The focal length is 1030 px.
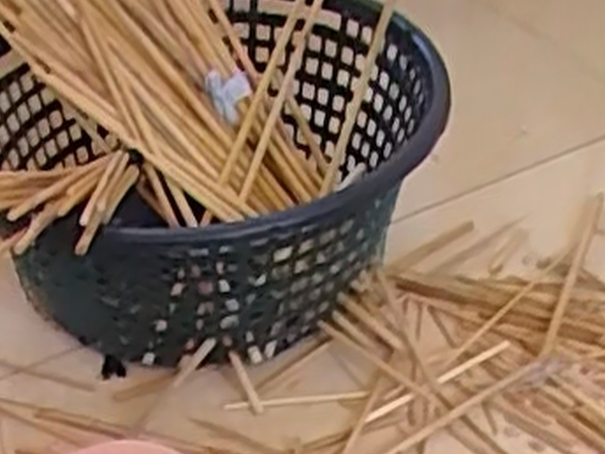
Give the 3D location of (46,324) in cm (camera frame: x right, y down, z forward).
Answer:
(-27.6, 10.5, 109.4)

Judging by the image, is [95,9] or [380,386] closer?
[380,386]

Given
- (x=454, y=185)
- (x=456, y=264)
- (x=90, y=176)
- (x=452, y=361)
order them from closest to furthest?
(x=90, y=176) → (x=452, y=361) → (x=456, y=264) → (x=454, y=185)

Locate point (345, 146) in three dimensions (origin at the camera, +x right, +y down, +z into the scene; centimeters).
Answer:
(5.1, -9.5, 125.7)

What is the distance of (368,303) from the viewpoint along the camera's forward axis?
3.690 feet

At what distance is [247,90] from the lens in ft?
3.950

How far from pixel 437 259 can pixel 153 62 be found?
411 millimetres

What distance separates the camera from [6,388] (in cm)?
105.4

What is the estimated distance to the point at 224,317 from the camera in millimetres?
1002

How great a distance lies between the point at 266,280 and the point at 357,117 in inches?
12.29

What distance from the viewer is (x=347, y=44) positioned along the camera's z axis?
1242 millimetres

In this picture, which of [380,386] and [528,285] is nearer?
[380,386]

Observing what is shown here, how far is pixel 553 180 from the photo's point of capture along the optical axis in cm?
137.0

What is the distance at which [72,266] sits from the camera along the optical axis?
973 millimetres

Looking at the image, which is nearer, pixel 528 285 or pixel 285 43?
pixel 528 285

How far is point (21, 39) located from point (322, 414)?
0.549 metres

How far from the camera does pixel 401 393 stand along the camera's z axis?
1.031m

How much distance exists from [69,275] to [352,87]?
43.4 cm

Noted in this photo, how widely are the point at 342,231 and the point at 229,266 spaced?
11.7cm

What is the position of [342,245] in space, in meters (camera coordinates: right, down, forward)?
(0.038, 0.018, 1.005)

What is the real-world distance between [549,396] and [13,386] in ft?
1.790

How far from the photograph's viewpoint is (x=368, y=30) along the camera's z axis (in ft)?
3.917

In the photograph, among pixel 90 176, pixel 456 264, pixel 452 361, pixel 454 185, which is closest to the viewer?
pixel 90 176
